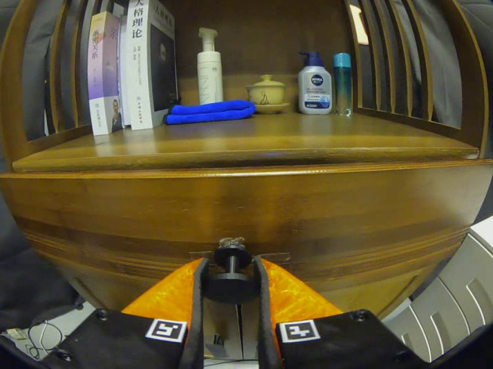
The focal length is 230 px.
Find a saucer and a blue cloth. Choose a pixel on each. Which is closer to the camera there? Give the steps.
Saucer: at (263, 108), depth ≈ 37.6 cm
Blue cloth: at (229, 104), depth ≈ 32.7 cm
Depths: 32.7 < 37.6
Closer: blue cloth
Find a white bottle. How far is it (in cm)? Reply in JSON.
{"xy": [208, 56], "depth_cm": 33.6}
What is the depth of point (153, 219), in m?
0.154
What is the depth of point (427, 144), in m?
0.151
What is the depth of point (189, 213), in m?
0.150
